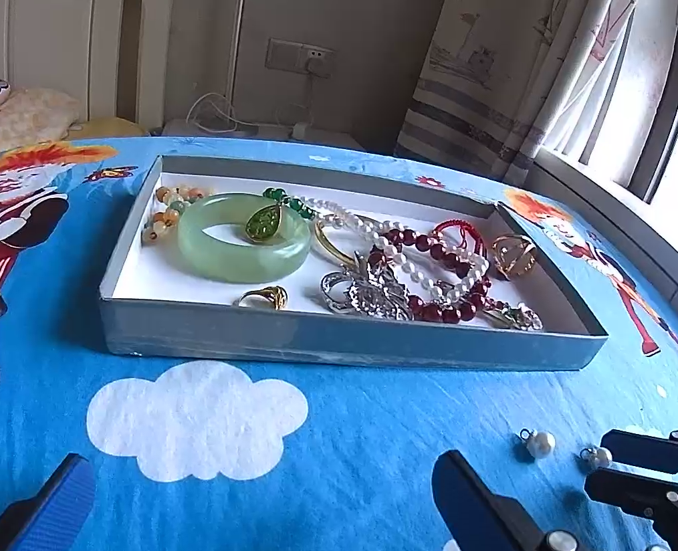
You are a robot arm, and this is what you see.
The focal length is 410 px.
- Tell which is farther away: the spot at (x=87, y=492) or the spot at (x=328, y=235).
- the spot at (x=328, y=235)
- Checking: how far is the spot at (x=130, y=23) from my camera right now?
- 805 millimetres
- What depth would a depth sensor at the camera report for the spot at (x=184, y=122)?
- 972 millimetres
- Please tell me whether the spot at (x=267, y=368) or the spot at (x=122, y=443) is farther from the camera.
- the spot at (x=267, y=368)
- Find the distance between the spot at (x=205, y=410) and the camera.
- 150 millimetres
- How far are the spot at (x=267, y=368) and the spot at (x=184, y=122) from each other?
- 979 millimetres
